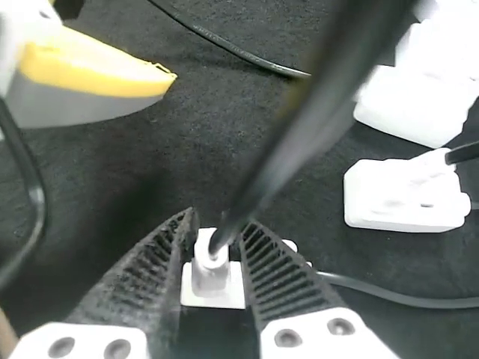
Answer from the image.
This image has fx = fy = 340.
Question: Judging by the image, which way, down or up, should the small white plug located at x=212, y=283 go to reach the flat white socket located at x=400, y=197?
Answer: Up.

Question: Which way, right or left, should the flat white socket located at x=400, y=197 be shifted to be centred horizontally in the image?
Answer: Left.

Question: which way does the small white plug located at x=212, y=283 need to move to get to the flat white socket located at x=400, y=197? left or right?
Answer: Right.

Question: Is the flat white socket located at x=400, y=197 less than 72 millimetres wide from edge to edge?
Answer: Yes.

